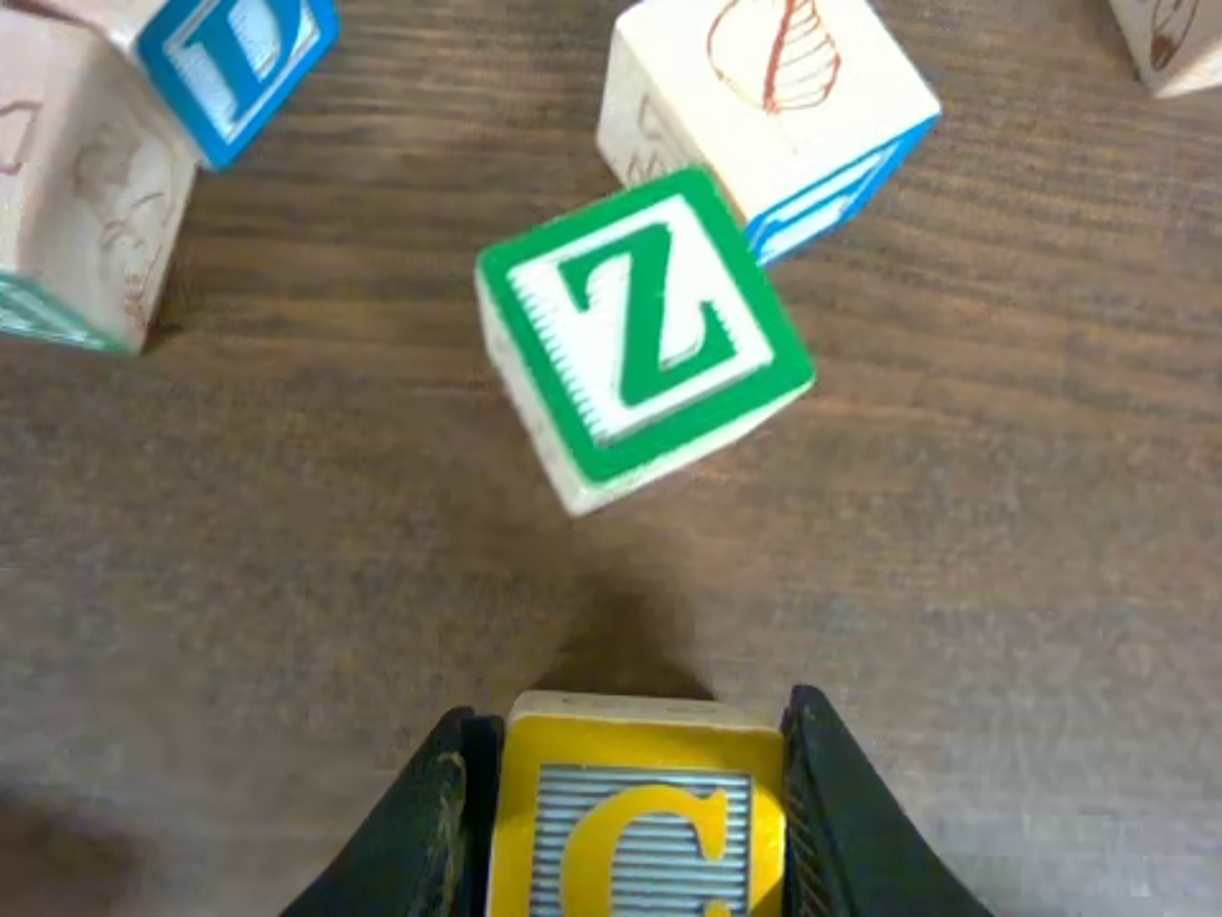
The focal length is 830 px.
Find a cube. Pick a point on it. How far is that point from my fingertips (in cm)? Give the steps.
Where the fingertips would meet: at (606, 752), depth ≈ 9.5 cm
Cube: at (770, 90), depth ≈ 10.1 cm
Ahead = object depth − fingertip depth = 10.1 − 9.5 = 0.6 cm
Right of the fingertips ≈ 2.0 cm
Down from the fingertips ≈ -7.9 cm
Total distance = √(ahead² + right² + down²) = √(0.6² + 2.0² + (-7.9)²) = 8.2 cm
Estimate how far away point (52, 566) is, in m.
0.113
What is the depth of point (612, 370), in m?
0.093
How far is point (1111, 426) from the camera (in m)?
0.132
